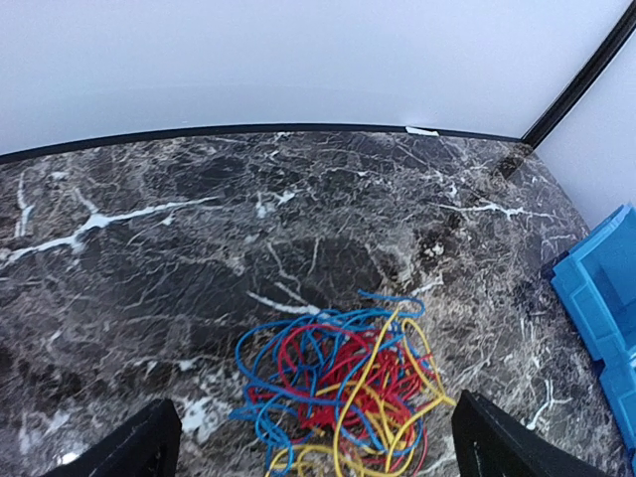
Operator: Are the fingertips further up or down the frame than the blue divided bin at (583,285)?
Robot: down
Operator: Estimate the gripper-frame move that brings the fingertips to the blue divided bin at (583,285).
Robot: right: 31.6 centimetres, down: 8.6 centimetres, forward: 19.8 centimetres
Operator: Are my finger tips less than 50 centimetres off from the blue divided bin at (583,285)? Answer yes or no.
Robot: yes
